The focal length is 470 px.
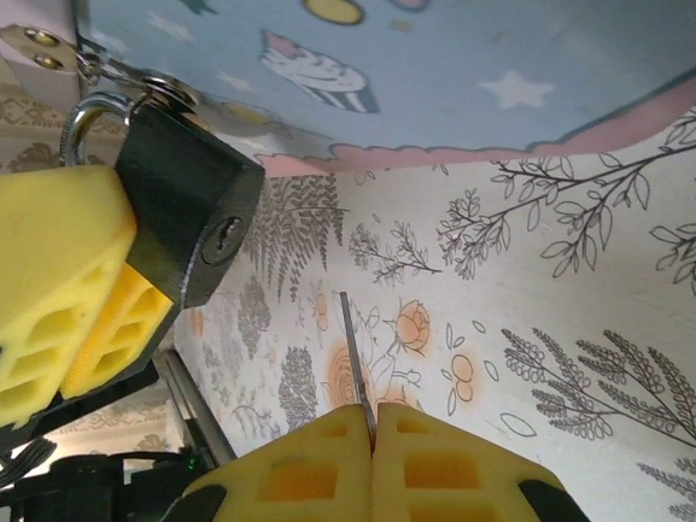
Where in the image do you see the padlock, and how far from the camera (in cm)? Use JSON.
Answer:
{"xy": [181, 210], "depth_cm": 8.9}

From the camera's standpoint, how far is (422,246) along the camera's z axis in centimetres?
15.2

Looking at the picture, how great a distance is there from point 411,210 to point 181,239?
0.087m

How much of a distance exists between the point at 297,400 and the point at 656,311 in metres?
0.197

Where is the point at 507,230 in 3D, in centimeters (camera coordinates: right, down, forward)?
(4.1, -0.8, 12.0)

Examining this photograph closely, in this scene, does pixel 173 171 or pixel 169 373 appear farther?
pixel 169 373

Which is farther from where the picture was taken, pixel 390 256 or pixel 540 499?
pixel 390 256

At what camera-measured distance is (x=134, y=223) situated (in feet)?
0.308

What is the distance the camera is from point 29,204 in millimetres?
89

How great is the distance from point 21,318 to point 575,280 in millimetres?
111

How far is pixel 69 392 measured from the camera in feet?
0.398

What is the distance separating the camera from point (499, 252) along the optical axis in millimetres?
122

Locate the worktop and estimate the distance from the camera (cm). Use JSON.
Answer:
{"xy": [555, 322], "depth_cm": 10.7}

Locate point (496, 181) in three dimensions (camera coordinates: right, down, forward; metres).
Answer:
(0.039, -0.021, 0.123)

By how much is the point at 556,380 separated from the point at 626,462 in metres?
0.021

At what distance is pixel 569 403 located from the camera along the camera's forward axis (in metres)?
0.104

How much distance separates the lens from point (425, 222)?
0.494ft

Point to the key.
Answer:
(355,353)

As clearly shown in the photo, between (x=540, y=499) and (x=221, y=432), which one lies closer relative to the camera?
(x=540, y=499)

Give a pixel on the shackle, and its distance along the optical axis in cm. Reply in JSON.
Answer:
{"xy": [80, 124], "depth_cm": 10.3}

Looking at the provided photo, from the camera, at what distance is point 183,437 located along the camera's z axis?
0.522 metres

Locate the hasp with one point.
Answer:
(31, 36)

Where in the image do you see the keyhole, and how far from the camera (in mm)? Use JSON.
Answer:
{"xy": [223, 240], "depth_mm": 94}
